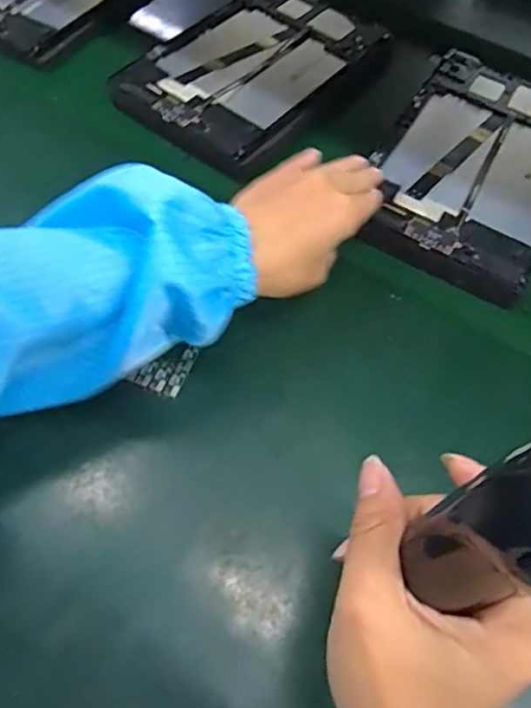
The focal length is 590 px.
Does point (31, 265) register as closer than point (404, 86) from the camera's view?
Yes

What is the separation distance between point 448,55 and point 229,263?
0.359m

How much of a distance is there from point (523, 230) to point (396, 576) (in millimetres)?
311

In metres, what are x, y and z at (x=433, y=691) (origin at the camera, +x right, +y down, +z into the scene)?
(0.057, 0.112, 0.207)

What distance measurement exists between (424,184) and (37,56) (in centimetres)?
36.4

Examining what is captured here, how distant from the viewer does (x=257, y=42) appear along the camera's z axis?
53.1 centimetres

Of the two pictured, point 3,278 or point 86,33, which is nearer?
point 3,278

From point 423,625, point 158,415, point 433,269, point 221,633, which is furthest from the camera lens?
point 433,269

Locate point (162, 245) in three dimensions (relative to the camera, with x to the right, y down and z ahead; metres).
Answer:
(-0.051, -0.055, 0.289)

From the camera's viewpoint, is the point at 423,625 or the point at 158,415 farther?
the point at 158,415

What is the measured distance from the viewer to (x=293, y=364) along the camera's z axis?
0.399 metres

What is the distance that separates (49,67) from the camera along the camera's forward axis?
0.524 metres

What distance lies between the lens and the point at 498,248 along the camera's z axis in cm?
42.1

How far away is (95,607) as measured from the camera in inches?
13.46

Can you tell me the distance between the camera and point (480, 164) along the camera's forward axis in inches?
18.33

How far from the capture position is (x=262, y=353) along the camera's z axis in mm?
399

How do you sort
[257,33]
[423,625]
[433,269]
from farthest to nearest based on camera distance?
[257,33] → [433,269] → [423,625]

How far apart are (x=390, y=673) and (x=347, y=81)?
481 millimetres

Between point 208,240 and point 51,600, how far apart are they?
21.8 cm

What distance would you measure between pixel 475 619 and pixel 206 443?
20.6 cm

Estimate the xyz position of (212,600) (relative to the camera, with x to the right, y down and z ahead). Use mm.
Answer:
(-29, 135, 343)

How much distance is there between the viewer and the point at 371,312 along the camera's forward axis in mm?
417

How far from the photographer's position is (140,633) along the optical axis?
33.7 cm
